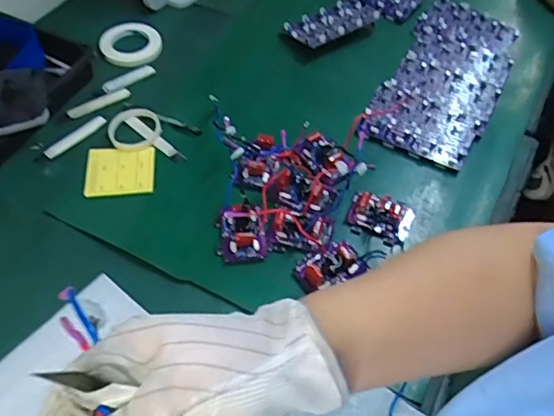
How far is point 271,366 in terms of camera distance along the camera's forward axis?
0.233 m

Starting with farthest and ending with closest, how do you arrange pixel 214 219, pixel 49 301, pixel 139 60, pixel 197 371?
1. pixel 139 60
2. pixel 214 219
3. pixel 49 301
4. pixel 197 371

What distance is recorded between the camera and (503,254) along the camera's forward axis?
34.1cm

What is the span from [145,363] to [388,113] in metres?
0.809

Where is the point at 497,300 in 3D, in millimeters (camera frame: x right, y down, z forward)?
(130, 54, 319)

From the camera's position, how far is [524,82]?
1.074m

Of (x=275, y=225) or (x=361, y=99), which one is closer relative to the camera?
(x=275, y=225)

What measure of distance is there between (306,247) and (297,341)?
1.897 feet

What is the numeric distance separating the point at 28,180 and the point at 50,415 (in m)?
0.752

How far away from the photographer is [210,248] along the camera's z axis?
816 mm

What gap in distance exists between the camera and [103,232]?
0.825 meters

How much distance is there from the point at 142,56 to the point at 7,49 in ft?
0.868

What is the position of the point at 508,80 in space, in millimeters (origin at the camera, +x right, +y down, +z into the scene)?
(452, -249, 1047)

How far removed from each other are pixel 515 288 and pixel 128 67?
0.918 m

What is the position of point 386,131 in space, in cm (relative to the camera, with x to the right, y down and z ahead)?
(19.5, -13.7, 95.5)

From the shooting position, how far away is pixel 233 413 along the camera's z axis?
0.729 ft

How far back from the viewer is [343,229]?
850 millimetres

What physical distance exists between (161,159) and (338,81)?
42.1 cm

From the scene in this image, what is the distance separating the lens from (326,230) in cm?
84.0

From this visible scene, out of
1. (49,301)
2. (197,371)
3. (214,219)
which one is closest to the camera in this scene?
(197,371)

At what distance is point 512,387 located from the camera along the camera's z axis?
28.4 centimetres

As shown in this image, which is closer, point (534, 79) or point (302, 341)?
point (302, 341)

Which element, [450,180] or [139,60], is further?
[139,60]
